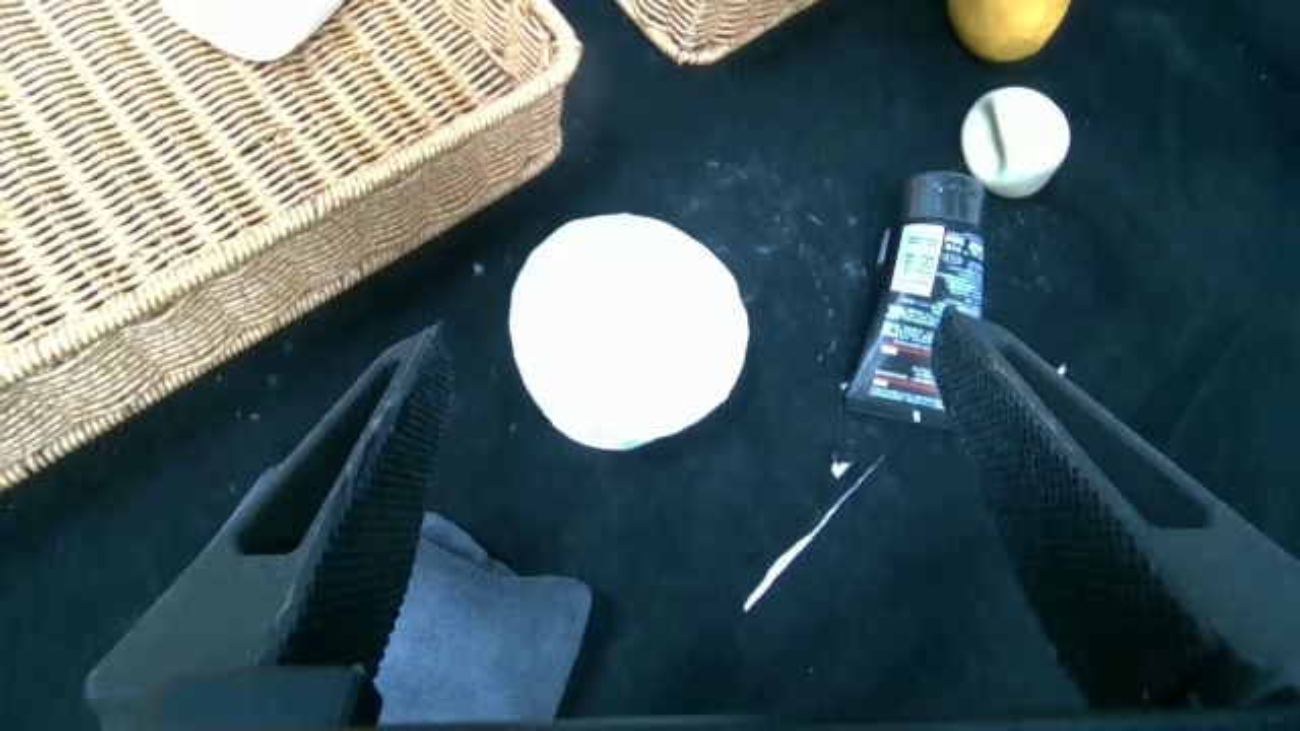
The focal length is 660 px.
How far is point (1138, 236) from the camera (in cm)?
41.4
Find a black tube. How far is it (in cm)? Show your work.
Location: (931, 246)
Edge pixels: (898, 417), (956, 174)
Size in pixels = sqrt((956 - 898)**2 + (417 - 174)**2) = 250 px
Physical size ~ 12.8 cm
Distance from the camera = focal length * physical size / size in pixels = 660 * 12.8 / 250 = 33.8 cm
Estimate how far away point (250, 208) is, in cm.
29.7
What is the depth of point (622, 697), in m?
0.267
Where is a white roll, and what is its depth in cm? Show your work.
Location: (630, 321)
Edge pixels: (517, 363), (738, 289)
Size in pixels = sqrt((738 - 517)**2 + (363 - 289)**2) = 233 px
Physical size ~ 10.4 cm
Distance from the camera = focal length * physical size / size in pixels = 660 * 10.4 / 233 = 29.5 cm
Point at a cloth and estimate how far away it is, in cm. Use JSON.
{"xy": [484, 640], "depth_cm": 22.5}
